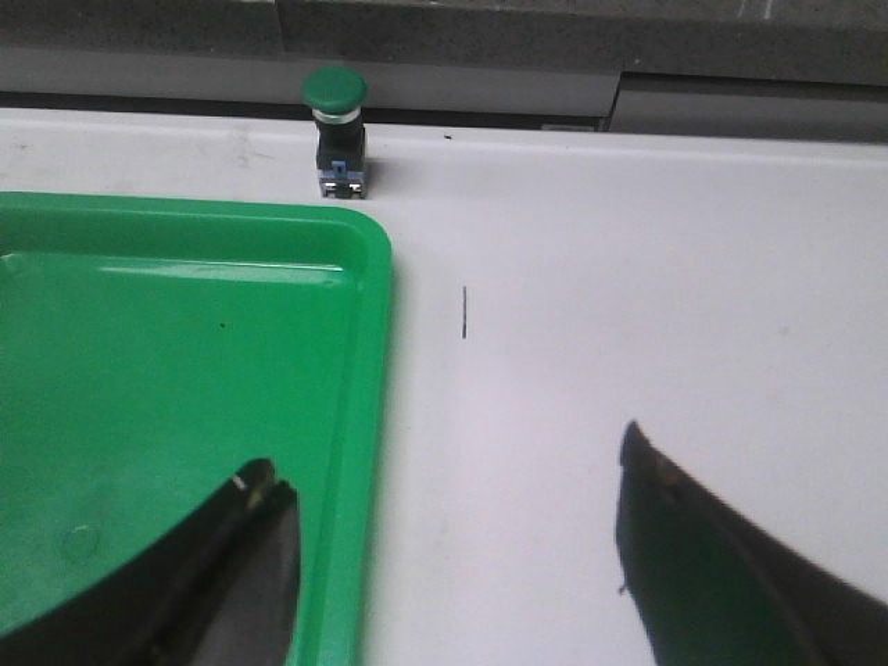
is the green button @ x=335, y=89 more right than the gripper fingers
no
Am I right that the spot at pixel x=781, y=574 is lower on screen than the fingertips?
yes
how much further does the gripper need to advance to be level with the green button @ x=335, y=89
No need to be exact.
around 0.32 metres
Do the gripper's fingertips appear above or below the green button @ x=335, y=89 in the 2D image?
below
